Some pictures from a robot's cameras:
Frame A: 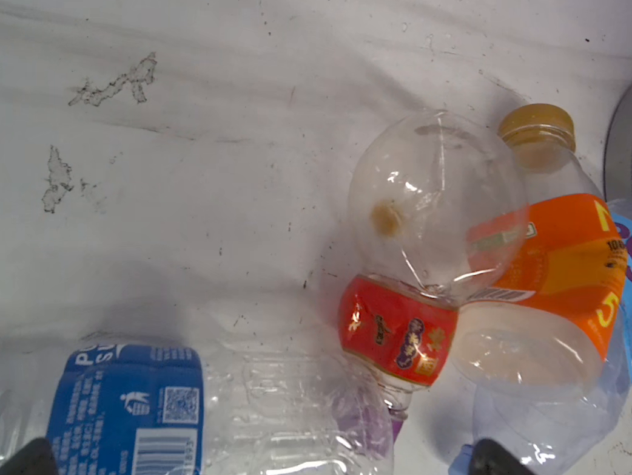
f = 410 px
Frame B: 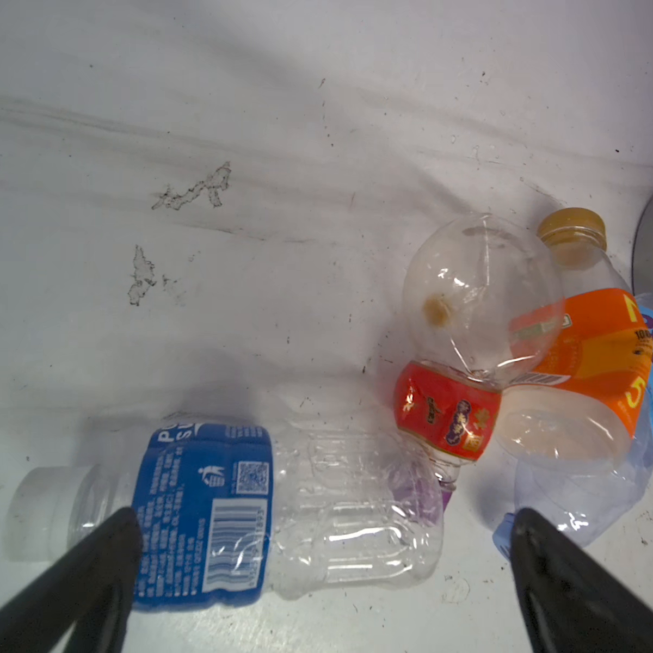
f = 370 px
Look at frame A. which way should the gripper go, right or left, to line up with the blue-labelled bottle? left
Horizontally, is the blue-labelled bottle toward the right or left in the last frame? left
